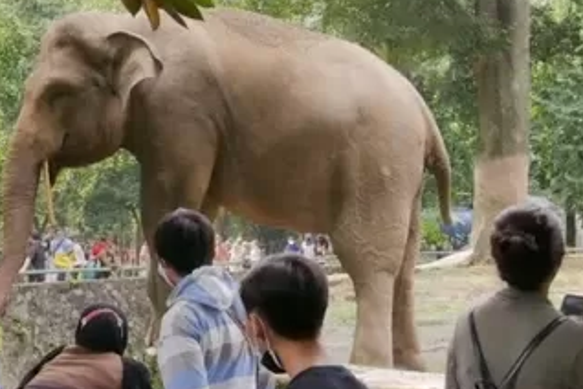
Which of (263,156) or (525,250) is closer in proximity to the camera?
(525,250)

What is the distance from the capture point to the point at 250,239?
34.8m

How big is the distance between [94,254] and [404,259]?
23174 mm

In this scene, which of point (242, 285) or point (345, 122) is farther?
point (345, 122)

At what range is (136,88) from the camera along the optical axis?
24.6ft

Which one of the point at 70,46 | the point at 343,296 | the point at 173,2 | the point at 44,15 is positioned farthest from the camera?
the point at 44,15

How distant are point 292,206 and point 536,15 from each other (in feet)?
60.8

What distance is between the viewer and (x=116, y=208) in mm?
38498

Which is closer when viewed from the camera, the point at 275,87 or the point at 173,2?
the point at 173,2

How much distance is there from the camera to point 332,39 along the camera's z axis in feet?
26.5

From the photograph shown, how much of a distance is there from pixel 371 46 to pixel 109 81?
410 inches

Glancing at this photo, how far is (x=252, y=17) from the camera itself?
7.95m

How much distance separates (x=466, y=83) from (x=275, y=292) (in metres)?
18.8

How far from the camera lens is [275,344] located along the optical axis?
2.93m

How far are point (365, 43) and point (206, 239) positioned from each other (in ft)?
46.1

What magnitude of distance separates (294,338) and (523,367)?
0.61 meters

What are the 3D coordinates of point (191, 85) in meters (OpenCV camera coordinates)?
(-0.54, -0.59, 7.54)

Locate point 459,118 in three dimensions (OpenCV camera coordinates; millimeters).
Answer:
(2706, -1235, 22979)

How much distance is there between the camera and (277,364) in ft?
10.2

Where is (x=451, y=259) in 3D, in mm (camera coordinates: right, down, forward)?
(2184, 888, 19432)

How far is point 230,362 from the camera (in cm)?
378

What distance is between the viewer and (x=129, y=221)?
1502 inches

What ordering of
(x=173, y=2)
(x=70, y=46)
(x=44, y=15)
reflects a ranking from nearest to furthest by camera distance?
1. (x=173, y=2)
2. (x=70, y=46)
3. (x=44, y=15)
